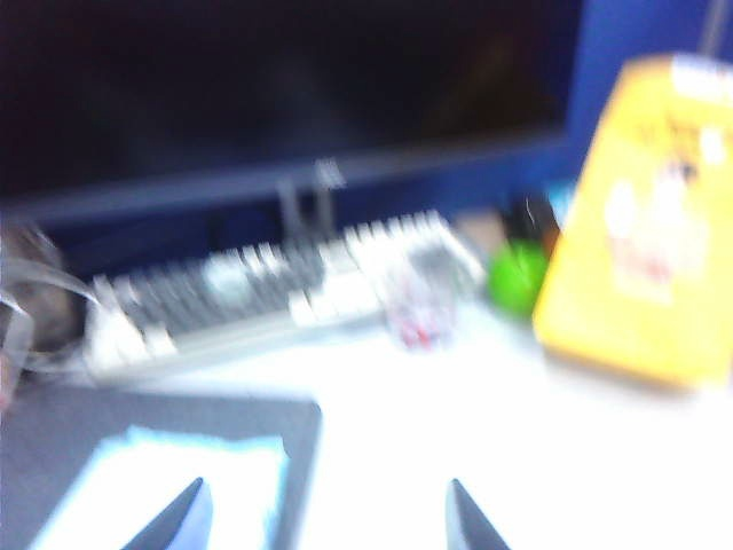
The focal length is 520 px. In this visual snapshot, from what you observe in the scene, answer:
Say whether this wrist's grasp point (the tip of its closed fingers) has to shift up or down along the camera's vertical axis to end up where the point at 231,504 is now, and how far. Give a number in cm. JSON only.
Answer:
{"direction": "down", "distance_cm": 9.5}

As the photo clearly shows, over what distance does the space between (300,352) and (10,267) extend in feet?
0.933

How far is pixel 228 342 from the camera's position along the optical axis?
0.531m

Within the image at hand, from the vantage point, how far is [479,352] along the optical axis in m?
0.537

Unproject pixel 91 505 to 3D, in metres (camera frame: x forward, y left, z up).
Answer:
(0.306, 0.167, -0.135)

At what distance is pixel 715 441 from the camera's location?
42.0 centimetres

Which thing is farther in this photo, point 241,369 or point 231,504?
point 241,369

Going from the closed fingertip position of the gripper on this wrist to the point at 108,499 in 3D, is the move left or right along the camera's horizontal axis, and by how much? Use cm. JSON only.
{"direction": "left", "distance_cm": 15.0}

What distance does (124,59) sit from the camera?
43.0 cm

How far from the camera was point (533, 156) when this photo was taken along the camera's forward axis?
788 millimetres

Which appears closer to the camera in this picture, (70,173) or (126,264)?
(70,173)

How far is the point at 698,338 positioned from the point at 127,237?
602 mm

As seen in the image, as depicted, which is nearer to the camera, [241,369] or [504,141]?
[241,369]

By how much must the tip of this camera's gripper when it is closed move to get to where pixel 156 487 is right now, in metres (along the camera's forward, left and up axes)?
(0.222, 0.124, -0.090)

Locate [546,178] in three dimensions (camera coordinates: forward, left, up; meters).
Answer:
(0.820, -0.268, 0.155)

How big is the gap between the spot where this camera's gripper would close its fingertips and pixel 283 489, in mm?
296

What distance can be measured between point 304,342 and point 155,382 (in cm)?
15.1

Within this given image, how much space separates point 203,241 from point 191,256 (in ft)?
0.082

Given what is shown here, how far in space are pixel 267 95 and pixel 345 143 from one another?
91mm

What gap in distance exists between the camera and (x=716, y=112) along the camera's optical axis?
0.457 metres

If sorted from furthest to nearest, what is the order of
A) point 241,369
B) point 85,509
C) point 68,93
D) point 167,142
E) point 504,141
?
point 504,141 > point 241,369 > point 167,142 > point 68,93 > point 85,509

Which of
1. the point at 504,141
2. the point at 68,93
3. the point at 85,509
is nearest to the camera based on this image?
the point at 85,509

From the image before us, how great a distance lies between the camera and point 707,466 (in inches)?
15.65

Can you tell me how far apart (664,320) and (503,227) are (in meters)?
0.326

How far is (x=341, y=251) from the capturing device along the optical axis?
25.26 inches

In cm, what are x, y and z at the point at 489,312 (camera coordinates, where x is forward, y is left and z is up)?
(60.5, -13.2, -4.2)

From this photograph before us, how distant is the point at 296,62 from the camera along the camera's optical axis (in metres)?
0.482
